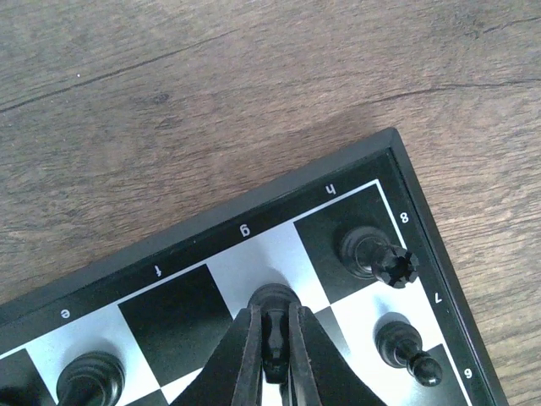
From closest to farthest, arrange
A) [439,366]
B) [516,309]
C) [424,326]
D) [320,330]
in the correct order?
[320,330] → [439,366] → [424,326] → [516,309]

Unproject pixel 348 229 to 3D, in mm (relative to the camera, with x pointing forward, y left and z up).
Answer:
(113, -25, -8)

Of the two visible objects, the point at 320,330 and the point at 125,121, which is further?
the point at 125,121

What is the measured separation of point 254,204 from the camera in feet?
0.360

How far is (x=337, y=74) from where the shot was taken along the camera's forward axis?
126 mm

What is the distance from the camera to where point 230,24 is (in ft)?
0.400

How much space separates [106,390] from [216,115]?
9.7cm

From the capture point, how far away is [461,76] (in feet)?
0.430

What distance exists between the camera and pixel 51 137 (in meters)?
0.118

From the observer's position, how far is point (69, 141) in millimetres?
119

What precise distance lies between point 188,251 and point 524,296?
14.0 cm

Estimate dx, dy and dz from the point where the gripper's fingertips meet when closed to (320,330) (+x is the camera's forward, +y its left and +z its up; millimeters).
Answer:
(-20, -10, 7)

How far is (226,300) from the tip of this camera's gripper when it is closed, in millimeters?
22

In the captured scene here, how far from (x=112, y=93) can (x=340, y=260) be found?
0.331 ft

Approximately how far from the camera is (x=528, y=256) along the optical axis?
138 millimetres

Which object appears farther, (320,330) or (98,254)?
(98,254)

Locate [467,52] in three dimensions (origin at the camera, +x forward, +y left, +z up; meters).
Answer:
(0.131, -0.077, 0.061)

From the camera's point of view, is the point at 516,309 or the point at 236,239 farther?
the point at 516,309

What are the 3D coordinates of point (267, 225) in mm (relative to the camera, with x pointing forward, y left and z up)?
(110, 2, -6)

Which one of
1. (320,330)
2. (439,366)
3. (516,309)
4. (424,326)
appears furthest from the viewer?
(516,309)

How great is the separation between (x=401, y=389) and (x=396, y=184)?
7.4cm

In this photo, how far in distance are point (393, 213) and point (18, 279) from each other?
0.137 m

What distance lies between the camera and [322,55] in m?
0.126

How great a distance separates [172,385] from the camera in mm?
110

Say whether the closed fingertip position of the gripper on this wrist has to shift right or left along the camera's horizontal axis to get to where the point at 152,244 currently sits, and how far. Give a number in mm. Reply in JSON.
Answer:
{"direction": "left", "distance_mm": 40}

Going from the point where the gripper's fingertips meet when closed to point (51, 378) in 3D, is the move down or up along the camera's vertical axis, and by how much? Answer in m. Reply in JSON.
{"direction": "down", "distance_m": 0.021}

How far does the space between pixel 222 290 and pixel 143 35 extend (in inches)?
3.75
